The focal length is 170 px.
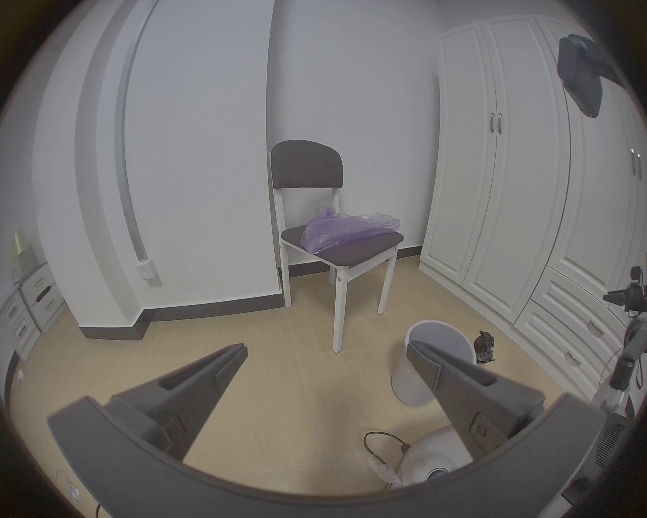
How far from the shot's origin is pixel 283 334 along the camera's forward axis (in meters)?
0.756

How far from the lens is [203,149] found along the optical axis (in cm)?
50.9

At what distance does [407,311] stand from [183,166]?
1.255m

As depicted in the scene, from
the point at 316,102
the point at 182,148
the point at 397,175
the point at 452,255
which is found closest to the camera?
the point at 182,148

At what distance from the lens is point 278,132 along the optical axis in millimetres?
786

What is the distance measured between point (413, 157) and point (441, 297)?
1008mm

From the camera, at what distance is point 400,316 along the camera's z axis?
850mm

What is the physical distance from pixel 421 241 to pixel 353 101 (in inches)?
49.78

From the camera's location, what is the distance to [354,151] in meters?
0.957

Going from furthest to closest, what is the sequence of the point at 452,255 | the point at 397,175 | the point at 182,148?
the point at 397,175 > the point at 452,255 > the point at 182,148

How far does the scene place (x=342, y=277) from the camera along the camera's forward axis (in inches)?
19.90

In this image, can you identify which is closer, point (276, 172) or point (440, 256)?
point (276, 172)

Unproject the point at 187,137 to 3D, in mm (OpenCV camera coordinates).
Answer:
(-509, -466, 466)

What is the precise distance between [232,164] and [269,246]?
1.233 ft

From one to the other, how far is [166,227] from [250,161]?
454mm

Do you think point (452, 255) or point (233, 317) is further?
point (452, 255)

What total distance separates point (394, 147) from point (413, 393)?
1337 millimetres

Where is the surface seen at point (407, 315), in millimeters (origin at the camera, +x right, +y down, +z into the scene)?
(460, 295, 859)

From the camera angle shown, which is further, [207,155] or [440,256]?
[440,256]

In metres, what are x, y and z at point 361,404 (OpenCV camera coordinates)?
(0.132, 0.485, 0.475)

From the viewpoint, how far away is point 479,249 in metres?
0.780

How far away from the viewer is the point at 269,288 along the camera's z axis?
849 mm

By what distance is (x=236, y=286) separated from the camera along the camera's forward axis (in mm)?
791
